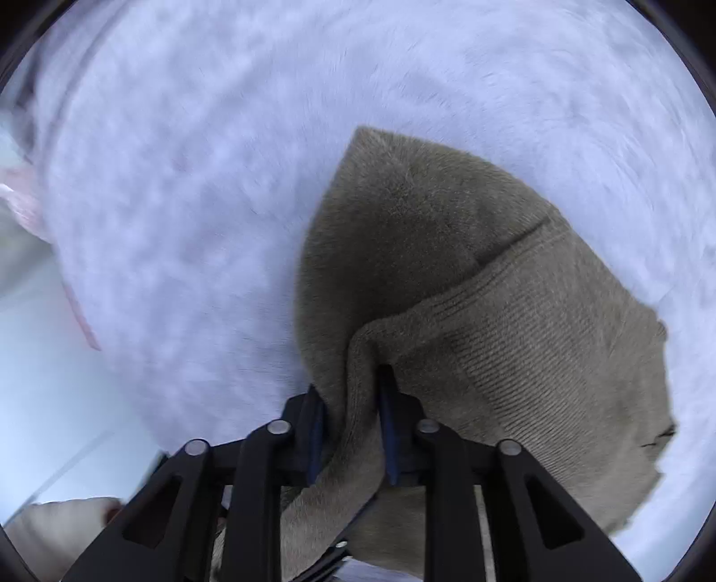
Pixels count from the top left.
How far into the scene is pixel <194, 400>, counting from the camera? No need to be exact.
About 19 cm.
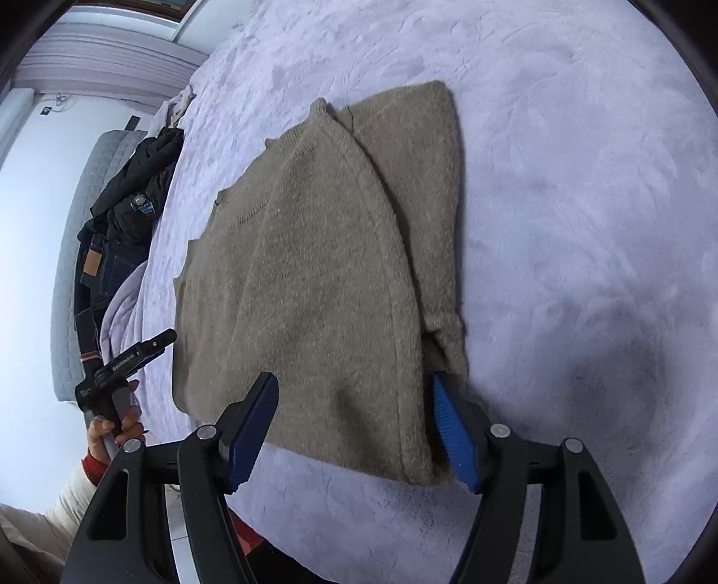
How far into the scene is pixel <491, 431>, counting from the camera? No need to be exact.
About 7 cm.
